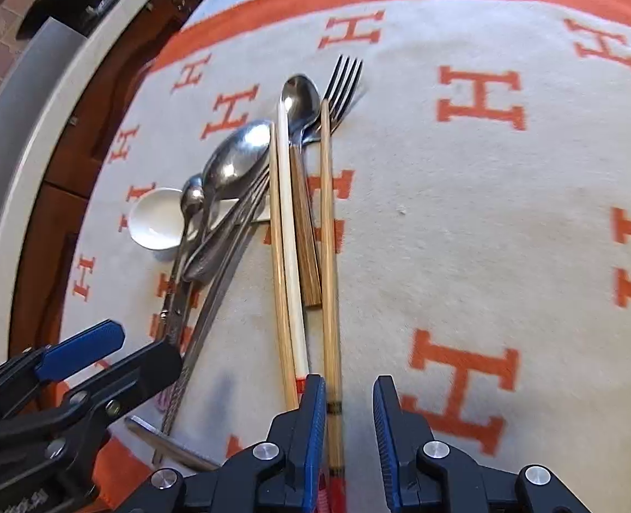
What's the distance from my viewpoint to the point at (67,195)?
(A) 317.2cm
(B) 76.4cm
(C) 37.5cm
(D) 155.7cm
(C)
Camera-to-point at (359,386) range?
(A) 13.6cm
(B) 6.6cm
(A)
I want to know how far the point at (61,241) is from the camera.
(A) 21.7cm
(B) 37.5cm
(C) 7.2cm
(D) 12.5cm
(B)
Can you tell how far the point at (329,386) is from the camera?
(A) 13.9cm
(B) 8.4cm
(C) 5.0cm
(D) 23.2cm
(A)
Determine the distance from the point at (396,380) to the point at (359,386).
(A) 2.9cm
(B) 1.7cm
(B)
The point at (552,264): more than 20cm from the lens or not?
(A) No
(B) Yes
(A)
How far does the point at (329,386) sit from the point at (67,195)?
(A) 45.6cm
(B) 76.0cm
(A)
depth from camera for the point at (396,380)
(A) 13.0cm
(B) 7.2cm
(A)
